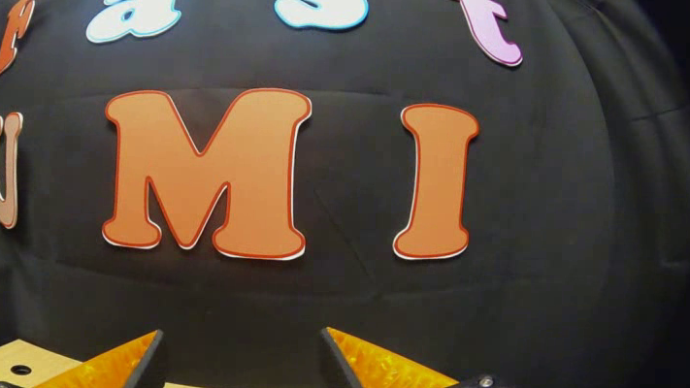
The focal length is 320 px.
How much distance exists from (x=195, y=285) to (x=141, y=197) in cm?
19.8

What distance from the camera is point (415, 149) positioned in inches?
20.73

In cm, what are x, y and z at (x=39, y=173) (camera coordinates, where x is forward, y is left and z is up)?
(38.1, 57.9, 5.2)

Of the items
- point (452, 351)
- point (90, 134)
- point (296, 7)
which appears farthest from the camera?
point (452, 351)

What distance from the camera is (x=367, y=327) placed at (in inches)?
21.19

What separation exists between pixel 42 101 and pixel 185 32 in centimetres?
35.0

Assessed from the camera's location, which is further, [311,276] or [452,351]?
[452,351]

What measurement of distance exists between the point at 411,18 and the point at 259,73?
0.341 meters

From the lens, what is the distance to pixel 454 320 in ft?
1.910

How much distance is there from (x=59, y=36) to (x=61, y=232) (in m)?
0.508

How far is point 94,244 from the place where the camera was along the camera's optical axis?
1.366 feet

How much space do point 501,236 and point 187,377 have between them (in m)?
0.721

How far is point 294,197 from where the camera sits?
485mm

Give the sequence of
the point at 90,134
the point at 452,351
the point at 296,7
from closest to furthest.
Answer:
the point at 90,134, the point at 296,7, the point at 452,351

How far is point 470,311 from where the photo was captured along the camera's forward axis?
1.931ft

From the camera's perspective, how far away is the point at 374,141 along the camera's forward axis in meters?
0.509

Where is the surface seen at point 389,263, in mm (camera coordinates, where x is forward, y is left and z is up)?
(532, -84, -134)

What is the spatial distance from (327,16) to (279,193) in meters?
0.381

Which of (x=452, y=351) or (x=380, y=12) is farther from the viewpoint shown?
(x=452, y=351)

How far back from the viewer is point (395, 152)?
51.8 cm

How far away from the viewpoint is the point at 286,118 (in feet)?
1.549

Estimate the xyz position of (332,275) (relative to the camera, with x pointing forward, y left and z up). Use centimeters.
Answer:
(51.1, 1.6, -15.6)

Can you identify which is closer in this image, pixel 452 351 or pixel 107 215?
pixel 107 215
